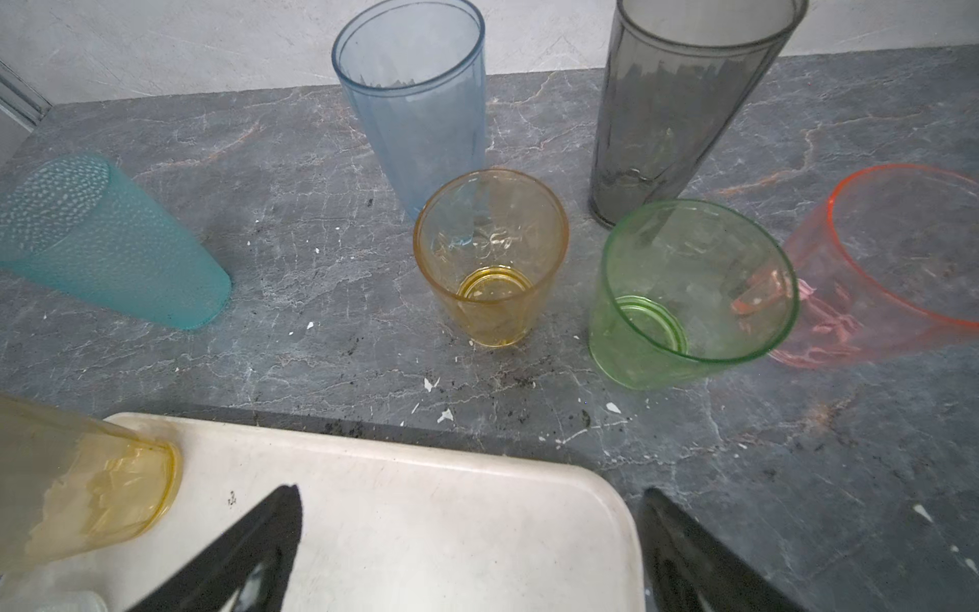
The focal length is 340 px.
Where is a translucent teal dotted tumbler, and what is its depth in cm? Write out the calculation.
Location: (89, 238)
Edge pixels: (93, 303), (136, 185)
Apparent size = sqrt((136 - 93)^2 + (303 - 185)^2) = 126 px
Real size: about 7.7 cm
Distance from the camera = focal length * real size / apparent size = 340 * 7.7 / 126 = 20.8 cm
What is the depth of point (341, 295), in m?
0.286
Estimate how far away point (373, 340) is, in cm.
26.5
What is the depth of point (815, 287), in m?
0.173
